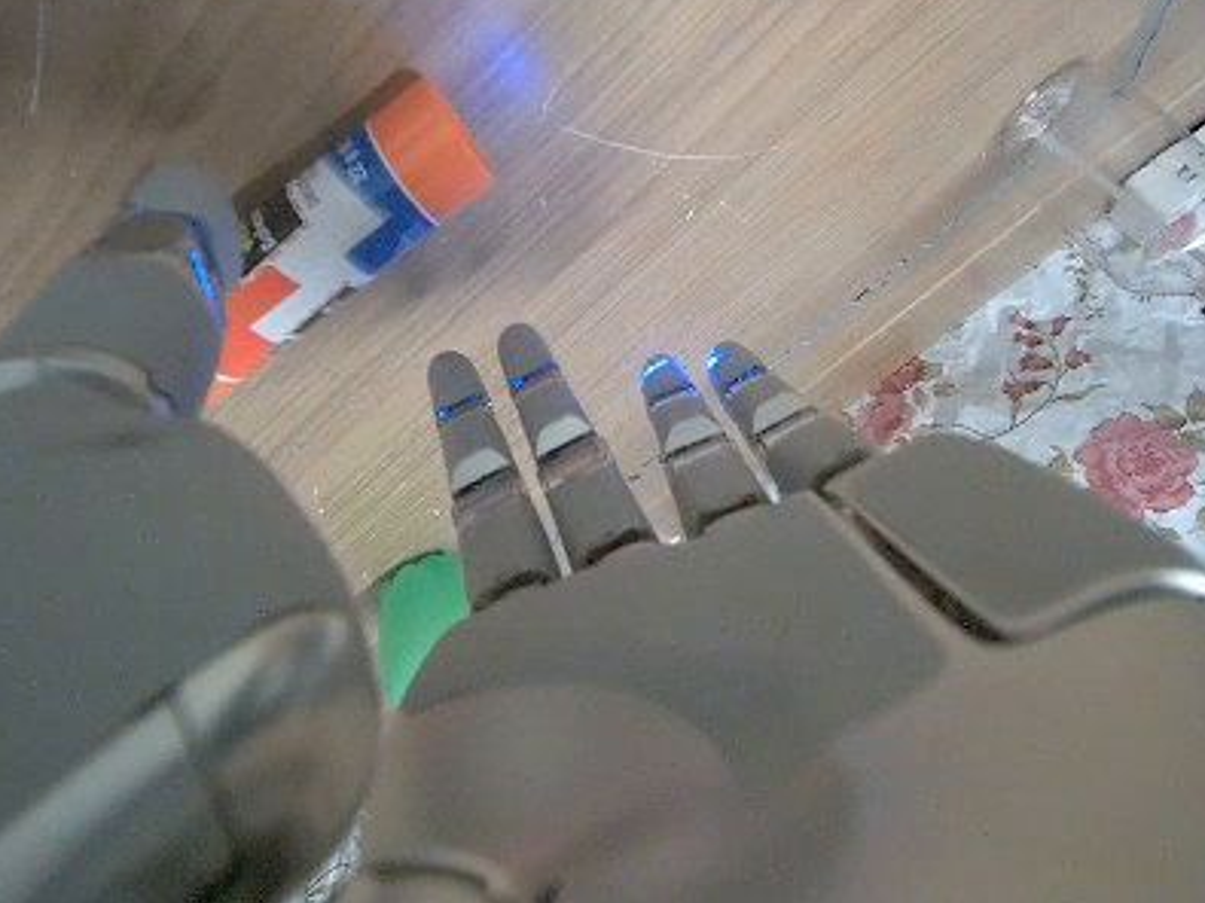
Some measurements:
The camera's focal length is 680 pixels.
The width across the orange cap works out to 1.7cm.
In the depth comparison of the bottle at <1154, 205> and the orange cap, the closer one is the orange cap.
